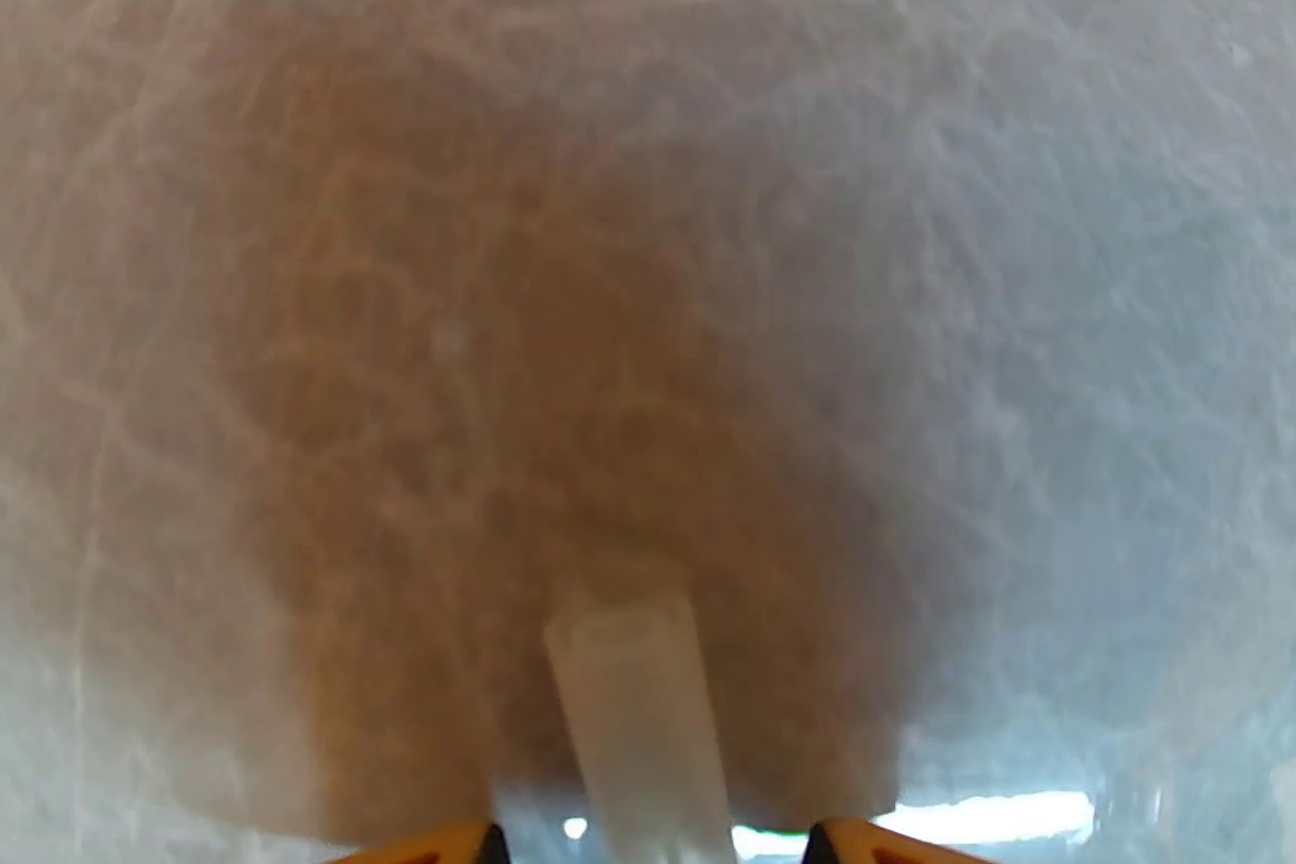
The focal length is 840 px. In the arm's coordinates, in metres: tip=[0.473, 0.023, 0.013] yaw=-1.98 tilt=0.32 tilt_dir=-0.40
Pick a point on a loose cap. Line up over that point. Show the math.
Loose cap: pixel (646, 742)
Where the gripper would land: (591, 815)
Error right in the image ≈ 0.007 m
Error up in the image ≈ 0.012 m
Image right, in the arm's axes = (cos(yaw), sin(yaw)) = (cos(-1.98), sin(-1.98)) = (-0.398, -0.917)
Image up, in the arm's axes = (-sin(yaw), cos(yaw)) = (0.917, -0.398)
Move = error right · image right + error up · image up = 0.007 · (-0.398, -0.917) + 0.012 · (0.917, -0.398) = (0.008, -0.011) m
Target = tip + move = (0.473, 0.023) + (0.008, -0.011) = (0.481, 0.012) m
Distance to move = √(0.008² + (-0.011)²) = 0.014 m
Lined up already (within 0.02 m)? 0.014 < 0.02, so yes
